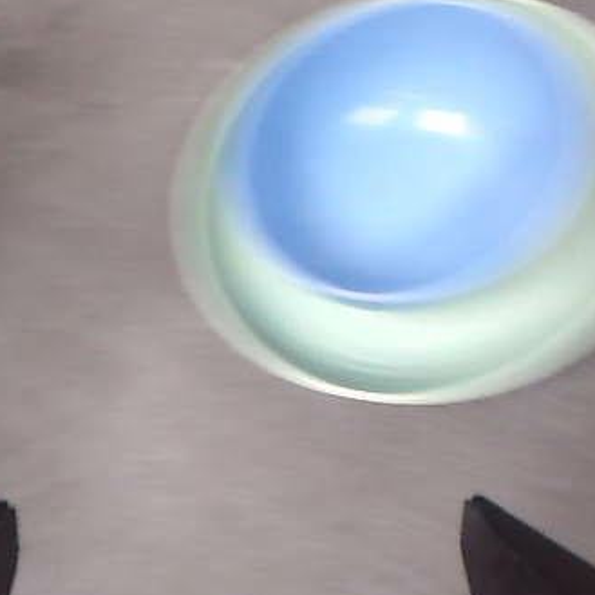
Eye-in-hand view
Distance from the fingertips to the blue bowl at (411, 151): 0.290 meters.
